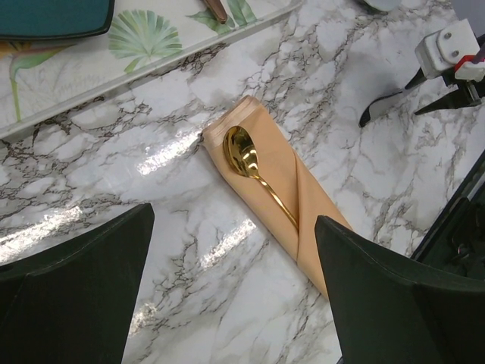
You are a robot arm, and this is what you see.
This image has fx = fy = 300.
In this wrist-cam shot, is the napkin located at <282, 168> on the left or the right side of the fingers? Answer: right
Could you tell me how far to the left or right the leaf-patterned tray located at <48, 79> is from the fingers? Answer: left: 15.3 centimeters
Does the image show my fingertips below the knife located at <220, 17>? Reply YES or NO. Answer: YES
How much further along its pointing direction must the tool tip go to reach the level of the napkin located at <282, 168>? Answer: about 14.2 centimeters
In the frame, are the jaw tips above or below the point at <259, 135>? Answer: below
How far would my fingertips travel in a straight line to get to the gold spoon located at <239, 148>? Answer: about 15.3 centimeters
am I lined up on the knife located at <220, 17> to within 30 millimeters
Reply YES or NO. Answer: YES
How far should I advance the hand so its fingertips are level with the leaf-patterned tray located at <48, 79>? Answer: about 13.8 centimeters
